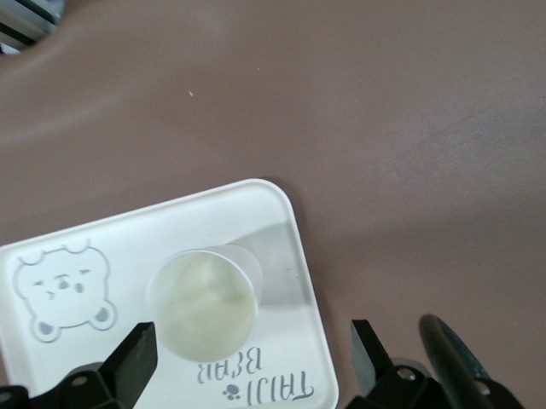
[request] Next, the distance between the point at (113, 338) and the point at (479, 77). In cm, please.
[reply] approx 40.2 centimeters
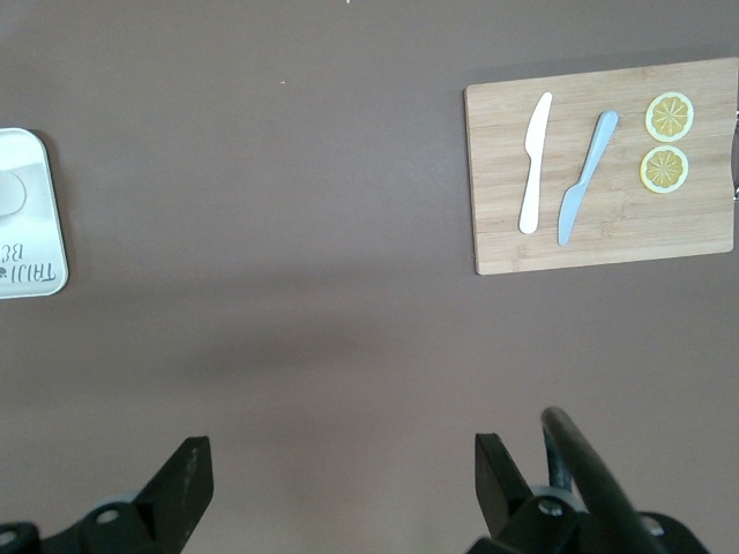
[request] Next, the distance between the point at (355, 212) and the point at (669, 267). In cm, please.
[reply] approx 42.2 centimeters
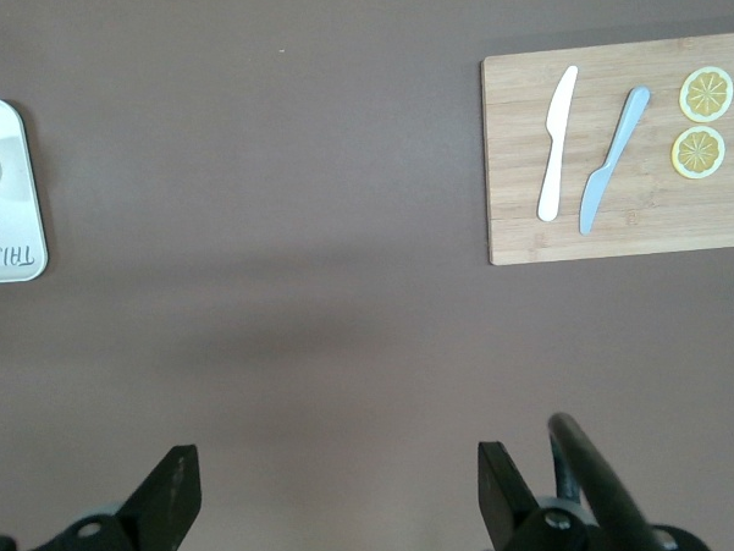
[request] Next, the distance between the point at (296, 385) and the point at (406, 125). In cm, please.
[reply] approx 35.2 centimeters
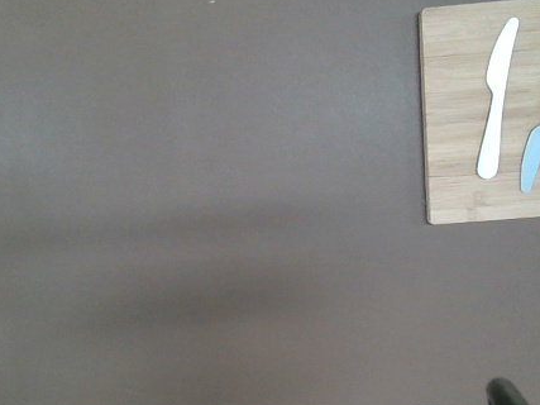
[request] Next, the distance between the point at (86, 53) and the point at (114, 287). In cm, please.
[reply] approx 27.6 centimeters
